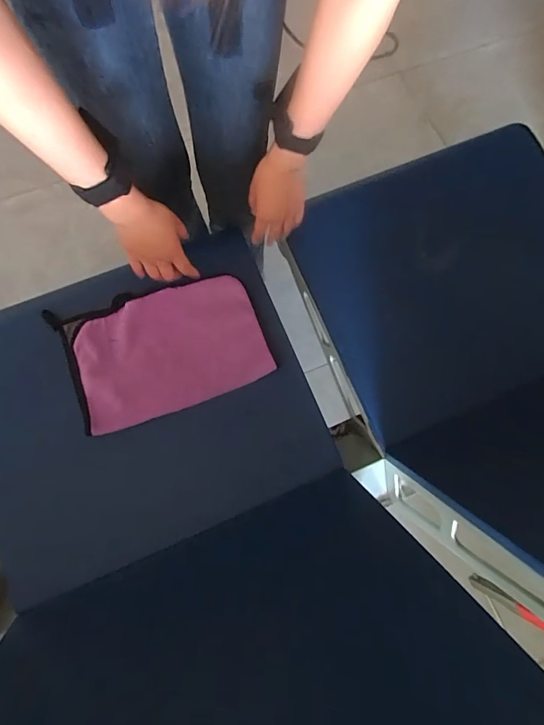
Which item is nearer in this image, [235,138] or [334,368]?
[235,138]

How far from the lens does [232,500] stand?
0.584m

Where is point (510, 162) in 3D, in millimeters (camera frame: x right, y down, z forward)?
(434, -365, 713)

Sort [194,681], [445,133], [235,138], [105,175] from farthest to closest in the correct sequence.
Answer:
1. [445,133]
2. [235,138]
3. [194,681]
4. [105,175]

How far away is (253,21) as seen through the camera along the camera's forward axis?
16.28 inches

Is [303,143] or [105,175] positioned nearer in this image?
[105,175]

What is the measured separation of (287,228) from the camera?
23.33 inches

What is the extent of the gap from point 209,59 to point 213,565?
2.066 feet

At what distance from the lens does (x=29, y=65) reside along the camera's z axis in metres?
0.281

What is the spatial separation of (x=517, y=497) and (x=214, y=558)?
0.552m

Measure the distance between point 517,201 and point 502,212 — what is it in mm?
28

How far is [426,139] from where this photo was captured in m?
1.233

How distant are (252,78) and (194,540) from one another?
0.598 metres

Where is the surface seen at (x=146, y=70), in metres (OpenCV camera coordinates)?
(-0.151, -0.352, 0.471)

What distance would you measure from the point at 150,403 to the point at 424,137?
120.4 cm

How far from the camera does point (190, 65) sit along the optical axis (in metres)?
0.474

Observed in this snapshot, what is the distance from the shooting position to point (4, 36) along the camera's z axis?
0.261m

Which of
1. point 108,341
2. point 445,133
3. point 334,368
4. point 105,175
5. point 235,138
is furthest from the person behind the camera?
point 445,133

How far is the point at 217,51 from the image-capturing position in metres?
0.440

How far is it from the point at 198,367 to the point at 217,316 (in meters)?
0.084

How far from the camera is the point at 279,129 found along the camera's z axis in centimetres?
45.8

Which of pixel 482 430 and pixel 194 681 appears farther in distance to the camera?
pixel 482 430

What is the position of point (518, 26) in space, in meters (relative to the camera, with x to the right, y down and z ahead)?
(0.835, -1.135, 1.323)
